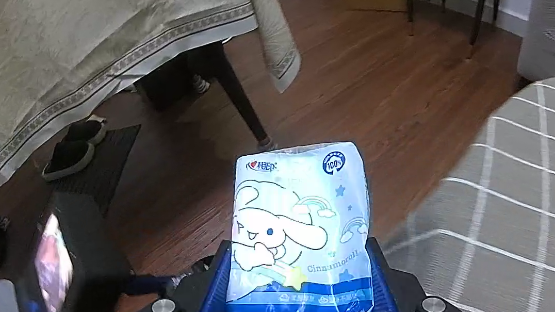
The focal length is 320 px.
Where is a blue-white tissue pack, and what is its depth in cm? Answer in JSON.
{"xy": [299, 267], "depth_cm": 10.4}
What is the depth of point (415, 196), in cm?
74.8
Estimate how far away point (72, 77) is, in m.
0.369
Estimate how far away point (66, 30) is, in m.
0.332
